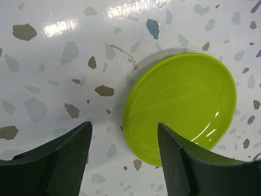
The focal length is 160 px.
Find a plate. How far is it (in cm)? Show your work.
Pixel: (181, 104)
Edges: (122, 126), (235, 88)
Size in pixels = √((235 − 122)² + (126 − 88)²) = 119 px
Actual size ≈ 15.2 cm
Distance = focal length × actual size / size in pixels = 160 × 15.2 / 119 = 20.4 cm
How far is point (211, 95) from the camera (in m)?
0.21
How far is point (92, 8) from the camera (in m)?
0.15
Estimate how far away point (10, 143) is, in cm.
17.4
